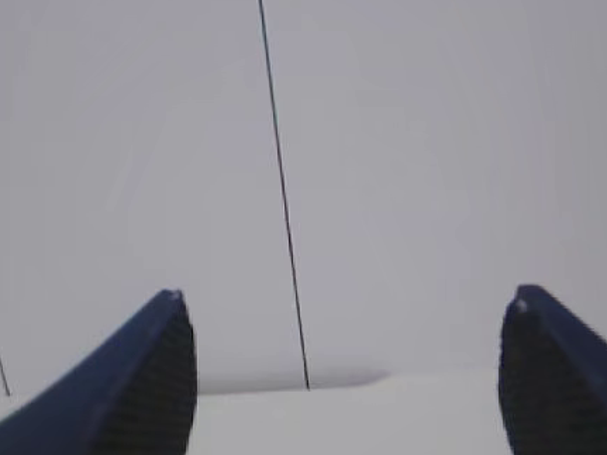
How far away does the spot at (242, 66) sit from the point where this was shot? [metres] 0.746
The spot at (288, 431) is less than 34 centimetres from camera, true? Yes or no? no
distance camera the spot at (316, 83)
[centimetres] 74.2
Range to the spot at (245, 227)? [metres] 0.825
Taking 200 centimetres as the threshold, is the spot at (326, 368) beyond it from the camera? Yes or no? no
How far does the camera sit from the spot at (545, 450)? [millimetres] 100
